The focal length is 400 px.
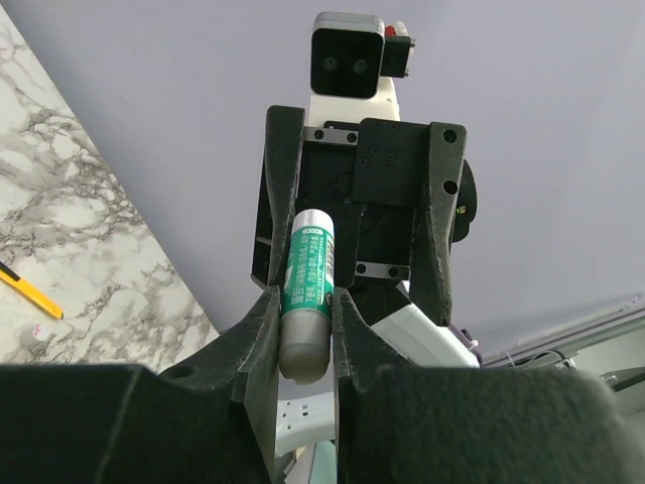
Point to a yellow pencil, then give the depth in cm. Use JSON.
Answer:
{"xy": [31, 292], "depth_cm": 47.1}

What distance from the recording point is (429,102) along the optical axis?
0.67 m

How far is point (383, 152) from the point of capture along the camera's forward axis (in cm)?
23.5

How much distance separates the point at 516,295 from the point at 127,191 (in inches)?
31.30

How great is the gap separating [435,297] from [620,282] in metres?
0.80

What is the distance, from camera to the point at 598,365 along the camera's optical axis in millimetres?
817

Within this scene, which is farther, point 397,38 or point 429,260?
point 397,38

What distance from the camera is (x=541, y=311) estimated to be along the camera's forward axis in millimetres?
799

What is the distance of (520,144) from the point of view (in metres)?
0.69

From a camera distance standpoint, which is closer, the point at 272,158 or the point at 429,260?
the point at 429,260

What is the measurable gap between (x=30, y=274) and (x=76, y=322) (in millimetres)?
81

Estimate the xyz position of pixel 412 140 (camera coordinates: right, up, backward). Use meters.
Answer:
(0.051, 0.063, -0.234)

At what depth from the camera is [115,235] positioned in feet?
2.15

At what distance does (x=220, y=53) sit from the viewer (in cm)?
66.6

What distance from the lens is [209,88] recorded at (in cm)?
68.7

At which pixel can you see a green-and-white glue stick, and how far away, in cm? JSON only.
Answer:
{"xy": [306, 287], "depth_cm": 14.2}

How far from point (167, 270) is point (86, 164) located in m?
0.23

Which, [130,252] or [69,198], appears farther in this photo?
[130,252]

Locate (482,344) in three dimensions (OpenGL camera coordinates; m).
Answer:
(0.332, -0.207, -0.836)
